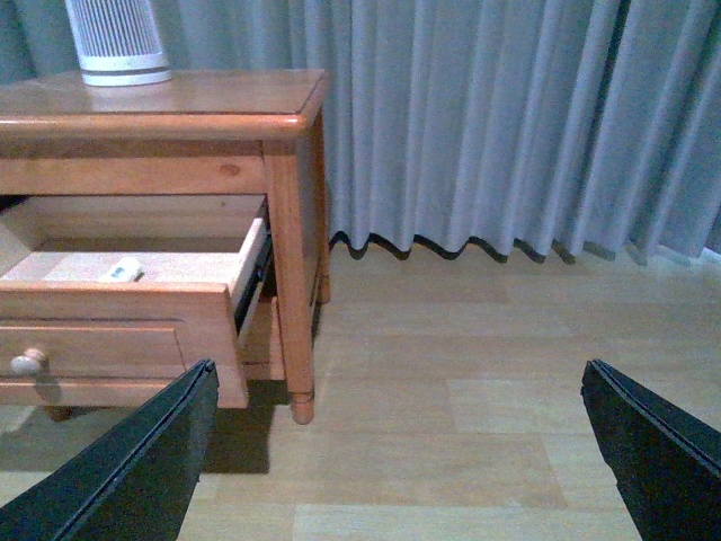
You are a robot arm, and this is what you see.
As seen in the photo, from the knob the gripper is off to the right.
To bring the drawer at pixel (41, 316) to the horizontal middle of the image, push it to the right.
